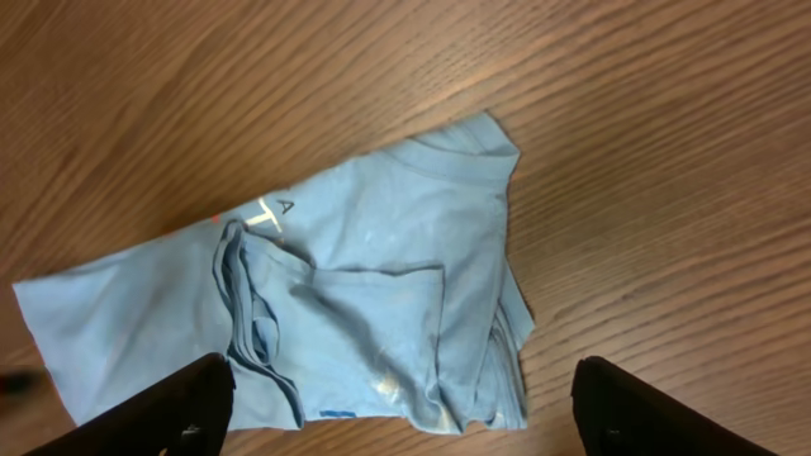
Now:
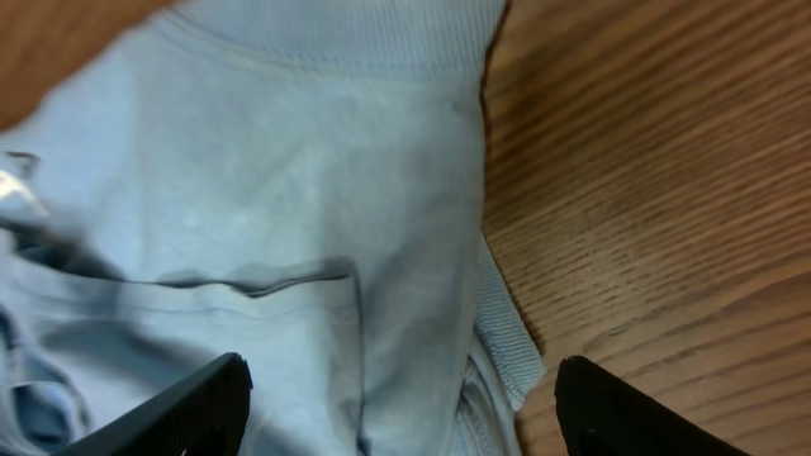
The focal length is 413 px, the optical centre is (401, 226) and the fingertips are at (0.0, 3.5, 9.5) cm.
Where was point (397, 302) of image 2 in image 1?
[464, 281]
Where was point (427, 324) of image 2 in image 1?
[477, 293]
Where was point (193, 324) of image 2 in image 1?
[353, 291]
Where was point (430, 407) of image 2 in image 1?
[475, 337]
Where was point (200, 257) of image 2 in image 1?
[364, 257]
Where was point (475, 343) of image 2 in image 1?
[499, 309]
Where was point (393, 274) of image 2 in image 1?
[463, 268]
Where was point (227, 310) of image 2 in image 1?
[374, 285]
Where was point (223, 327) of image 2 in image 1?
[370, 293]
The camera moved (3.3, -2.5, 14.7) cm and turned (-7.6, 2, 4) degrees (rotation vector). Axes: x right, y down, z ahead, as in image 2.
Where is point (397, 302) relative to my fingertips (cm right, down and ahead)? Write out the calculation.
Same point in image 1: (464, 281)
Lens distortion: small
Corrected for the turn = (464, 281) rotated by (7.6, -2, -4) degrees = (451, 222)
Disparity in y = 222 - 302 = -80 px
Pixels from centre = 222 - 226 = -4 px
Depth = (focal length · move down - pixels from centre · move ahead) / disparity = (413 · (-2.5) - (-4) · 14.7) / (-80) = (-1032.5 - (-58.8)) / (-80) = -973.7 / (-80) = 12.2 cm
Right of the camera = (x - centre x) · depth / focal length = (397 - 401) · 12.2 / 413 = -0.1 cm
Down from the camera = (y - centre y) · depth / focal length = (302 - 226) · 12.2 / 413 = 2.2 cm
From the fingertips = (right, down, depth) - fingertips = (-0.1, 2.2, 12.2) - (0.0, 3.5, 9.5) = (-0.1, -1.3, 2.7) cm
Between the fingers? no
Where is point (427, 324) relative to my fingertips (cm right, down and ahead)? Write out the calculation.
Same point in image 1: (477, 293)
Lens distortion: small
Corrected for the turn = (477, 293) rotated by (7.6, -2, -4) degrees = (464, 233)
Disparity in y = 233 - 324 = -91 px
Pixels from centre = 233 - 226 = 7 px
Depth = (focal length · move down - pixels from centre · move ahead) / disparity = (413 · (-2.5) - 7 · 14.7) / (-91) = (-1032.5 - 102.9) / (-91) = -1135.4 / (-91) = 12.5 cm
Right of the camera = (x - centre x) · depth / focal length = (427 - 401) · 12.5 / 413 = 0.8 cm
Down from the camera = (y - centre y) · depth / focal length = (324 - 226) · 12.5 / 413 = 3.0 cm
From the fingertips = (right, down, depth) - fingertips = (0.8, 3.0, 12.5) - (0.0, 3.5, 9.5) = (0.8, -0.5, 3.0) cm
Between the fingers? no
